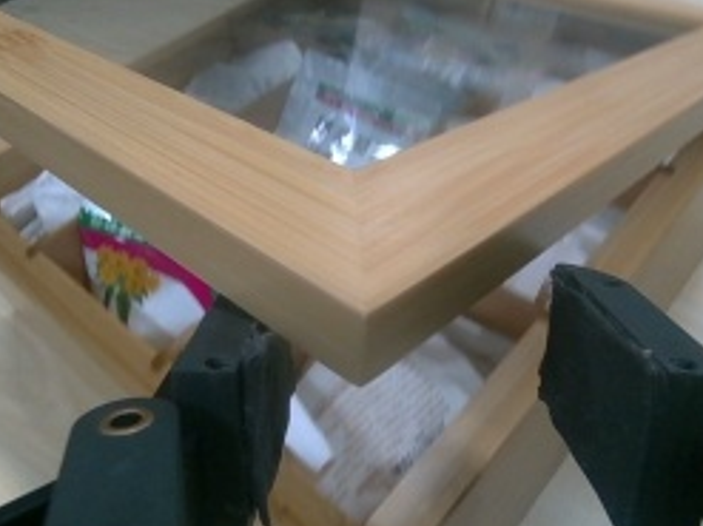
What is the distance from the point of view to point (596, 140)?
0.11 meters

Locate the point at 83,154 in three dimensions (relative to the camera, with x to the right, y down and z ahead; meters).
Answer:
(-0.041, -0.017, 0.096)

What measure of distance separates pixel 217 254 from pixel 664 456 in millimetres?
60

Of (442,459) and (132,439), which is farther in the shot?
(442,459)

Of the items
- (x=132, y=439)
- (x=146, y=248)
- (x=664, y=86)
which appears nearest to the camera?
(x=132, y=439)

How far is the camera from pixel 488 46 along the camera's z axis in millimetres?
240

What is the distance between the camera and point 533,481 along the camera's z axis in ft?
0.57

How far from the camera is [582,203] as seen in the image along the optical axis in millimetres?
100

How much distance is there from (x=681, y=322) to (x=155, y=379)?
0.631ft

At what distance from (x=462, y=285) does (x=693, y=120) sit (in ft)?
0.34

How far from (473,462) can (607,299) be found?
55mm

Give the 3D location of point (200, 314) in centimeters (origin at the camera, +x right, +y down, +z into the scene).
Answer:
(-4.6, 1.6, 18.9)

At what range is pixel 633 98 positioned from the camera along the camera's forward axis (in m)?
0.14

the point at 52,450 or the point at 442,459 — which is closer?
the point at 442,459

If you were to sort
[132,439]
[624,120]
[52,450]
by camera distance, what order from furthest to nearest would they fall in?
[52,450], [624,120], [132,439]

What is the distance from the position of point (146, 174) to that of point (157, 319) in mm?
117

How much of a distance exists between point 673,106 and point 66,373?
0.24m

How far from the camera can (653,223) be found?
168 mm

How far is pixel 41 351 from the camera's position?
0.874 feet

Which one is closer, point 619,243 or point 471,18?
point 619,243

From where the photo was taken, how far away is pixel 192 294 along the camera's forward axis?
19.2 cm

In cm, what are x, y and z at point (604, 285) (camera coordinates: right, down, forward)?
(3.6, 0.3, 8.8)

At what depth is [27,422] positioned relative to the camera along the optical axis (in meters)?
0.24
